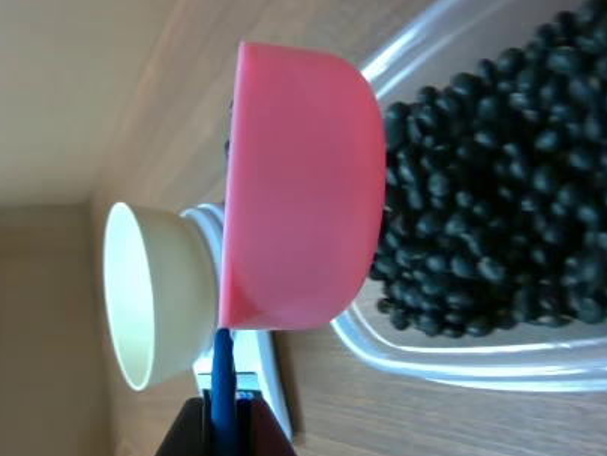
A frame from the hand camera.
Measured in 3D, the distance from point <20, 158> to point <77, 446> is 64 centimeters.
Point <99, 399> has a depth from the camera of 106 centimeters.
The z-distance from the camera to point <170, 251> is 37 centimeters.
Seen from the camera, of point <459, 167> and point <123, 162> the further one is point <123, 162>.
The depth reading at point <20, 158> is 84 centimeters.
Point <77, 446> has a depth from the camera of 101 centimeters.
